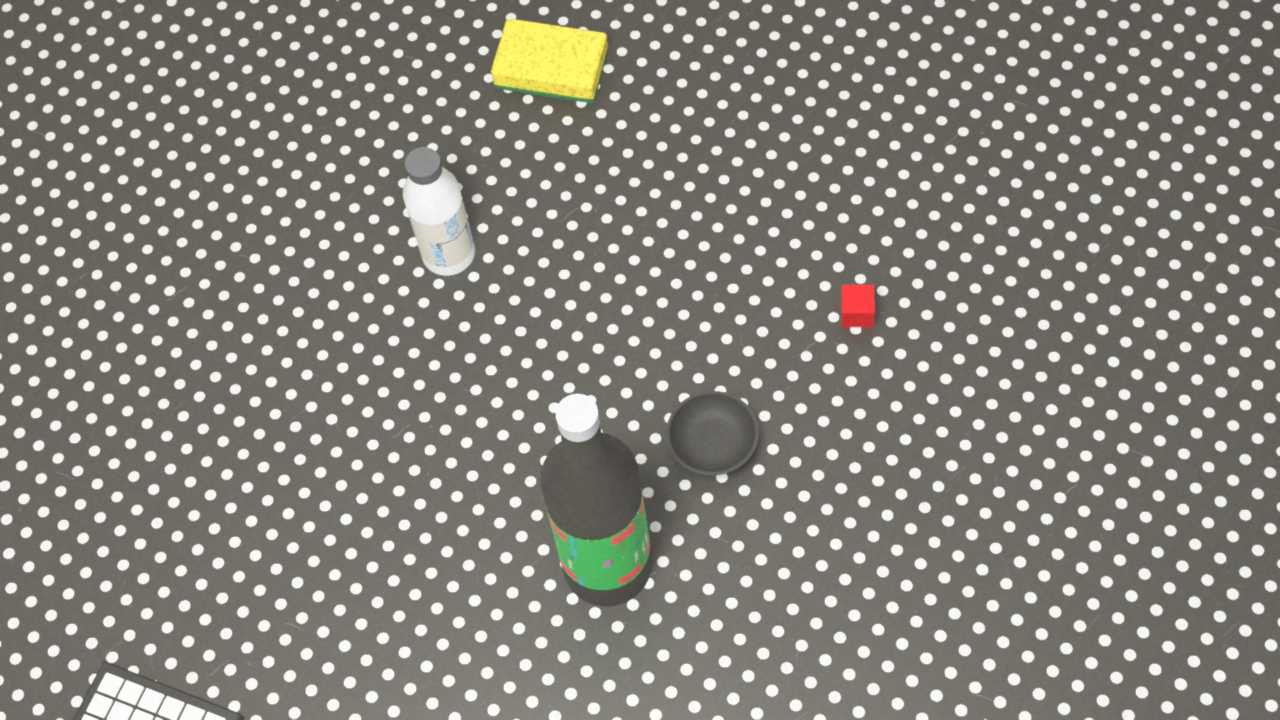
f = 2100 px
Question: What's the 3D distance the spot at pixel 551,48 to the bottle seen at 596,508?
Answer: 1.9 ft

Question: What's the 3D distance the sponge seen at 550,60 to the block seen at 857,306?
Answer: 1.3 ft

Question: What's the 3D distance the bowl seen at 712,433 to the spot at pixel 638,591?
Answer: 0.5 ft

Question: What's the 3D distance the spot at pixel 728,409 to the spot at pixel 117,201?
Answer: 2.0 ft

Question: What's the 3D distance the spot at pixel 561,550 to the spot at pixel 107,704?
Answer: 1.3 ft

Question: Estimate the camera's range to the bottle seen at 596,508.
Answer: 5.2 ft

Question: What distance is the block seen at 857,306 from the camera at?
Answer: 6.0 ft

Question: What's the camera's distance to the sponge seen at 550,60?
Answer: 6.5 ft

